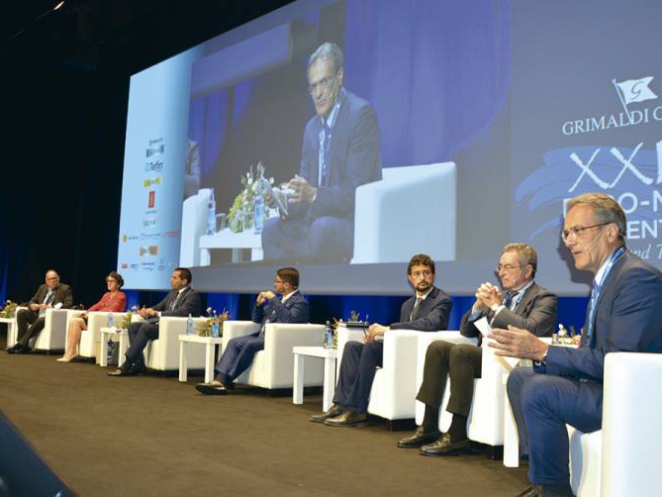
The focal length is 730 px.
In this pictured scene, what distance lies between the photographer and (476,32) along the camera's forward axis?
4.86 meters

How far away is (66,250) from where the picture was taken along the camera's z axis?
10655mm

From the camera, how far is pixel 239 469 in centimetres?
286

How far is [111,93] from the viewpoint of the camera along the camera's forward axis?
9.77m

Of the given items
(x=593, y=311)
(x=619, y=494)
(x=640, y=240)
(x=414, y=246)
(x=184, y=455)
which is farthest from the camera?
(x=414, y=246)

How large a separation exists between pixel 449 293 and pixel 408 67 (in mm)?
1679

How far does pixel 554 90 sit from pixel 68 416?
11.1 feet

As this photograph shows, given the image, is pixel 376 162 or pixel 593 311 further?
pixel 376 162

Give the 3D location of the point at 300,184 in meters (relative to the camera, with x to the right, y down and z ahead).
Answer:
(-0.26, -0.54, 6.15)

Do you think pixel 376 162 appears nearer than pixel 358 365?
No

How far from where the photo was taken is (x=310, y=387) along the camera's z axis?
227 inches

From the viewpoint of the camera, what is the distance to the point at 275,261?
633cm

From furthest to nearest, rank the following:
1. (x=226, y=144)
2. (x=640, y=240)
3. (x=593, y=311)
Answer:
(x=226, y=144) > (x=640, y=240) > (x=593, y=311)

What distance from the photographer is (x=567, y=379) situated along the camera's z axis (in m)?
2.33

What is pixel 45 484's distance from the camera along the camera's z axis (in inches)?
40.9

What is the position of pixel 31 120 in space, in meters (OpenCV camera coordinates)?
(-4.68, -2.00, 11.12)

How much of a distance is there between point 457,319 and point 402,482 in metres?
2.40

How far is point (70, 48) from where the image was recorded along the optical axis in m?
9.22

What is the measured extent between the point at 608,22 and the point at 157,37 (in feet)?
20.0

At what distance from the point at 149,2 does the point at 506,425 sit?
6627 millimetres

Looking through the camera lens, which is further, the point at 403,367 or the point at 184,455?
the point at 403,367

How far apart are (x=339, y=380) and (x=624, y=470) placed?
2441mm

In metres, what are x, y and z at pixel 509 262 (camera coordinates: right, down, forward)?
(0.86, 0.07, 3.58)
